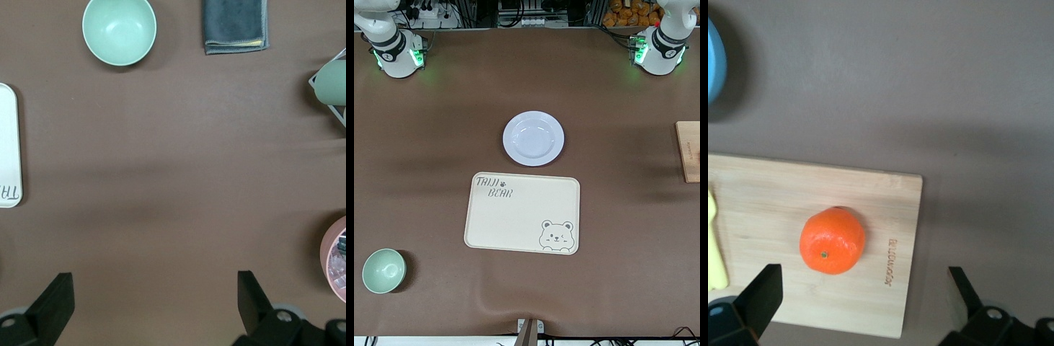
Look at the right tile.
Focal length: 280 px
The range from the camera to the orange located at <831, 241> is 303 mm.
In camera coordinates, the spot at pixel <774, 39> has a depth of 317 mm.
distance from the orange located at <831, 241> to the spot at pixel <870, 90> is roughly 176 mm
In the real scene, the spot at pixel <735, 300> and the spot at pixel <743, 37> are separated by 306 mm, point to point.
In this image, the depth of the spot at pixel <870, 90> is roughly 324 mm.
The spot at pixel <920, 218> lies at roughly 359 mm from the camera.
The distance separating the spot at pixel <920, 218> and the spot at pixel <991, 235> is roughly 95 mm.
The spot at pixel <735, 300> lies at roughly 114 mm from the camera.
